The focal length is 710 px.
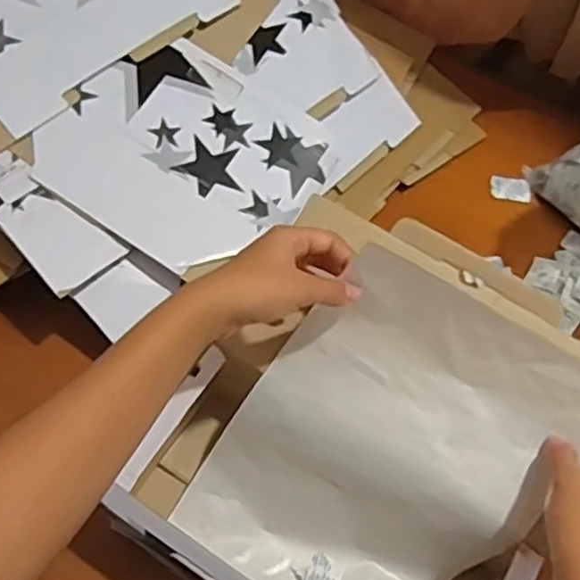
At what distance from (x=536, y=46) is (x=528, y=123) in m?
0.08

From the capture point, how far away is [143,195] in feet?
2.04

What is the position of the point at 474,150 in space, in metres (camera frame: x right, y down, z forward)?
(0.203, -0.154, 0.817)

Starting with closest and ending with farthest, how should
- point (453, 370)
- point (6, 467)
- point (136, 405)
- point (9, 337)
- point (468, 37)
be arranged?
point (6, 467)
point (136, 405)
point (453, 370)
point (9, 337)
point (468, 37)

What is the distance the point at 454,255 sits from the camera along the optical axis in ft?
1.83

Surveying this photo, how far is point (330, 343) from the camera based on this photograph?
0.53 meters

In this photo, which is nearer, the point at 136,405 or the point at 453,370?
the point at 136,405

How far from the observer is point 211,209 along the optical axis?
62.8 centimetres

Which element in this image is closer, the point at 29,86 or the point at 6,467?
the point at 6,467

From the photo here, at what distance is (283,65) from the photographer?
2.386 feet

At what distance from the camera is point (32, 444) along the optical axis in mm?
365

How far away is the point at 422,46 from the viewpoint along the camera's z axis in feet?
2.78

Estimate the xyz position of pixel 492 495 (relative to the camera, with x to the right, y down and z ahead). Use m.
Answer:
(0.143, 0.147, 0.517)

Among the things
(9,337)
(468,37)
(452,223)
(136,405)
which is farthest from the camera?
(468,37)

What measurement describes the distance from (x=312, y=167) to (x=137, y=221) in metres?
0.17

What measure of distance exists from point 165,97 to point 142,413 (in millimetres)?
346

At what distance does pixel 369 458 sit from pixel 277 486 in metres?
0.08

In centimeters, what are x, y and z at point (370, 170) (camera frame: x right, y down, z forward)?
(8.3, -12.3, 75.7)

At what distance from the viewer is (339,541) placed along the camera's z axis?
1.874 feet

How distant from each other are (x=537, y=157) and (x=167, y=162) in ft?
1.44

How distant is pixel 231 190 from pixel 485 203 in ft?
1.00

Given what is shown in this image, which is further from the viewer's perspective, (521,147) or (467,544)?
(521,147)

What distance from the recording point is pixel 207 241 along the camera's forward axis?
619mm
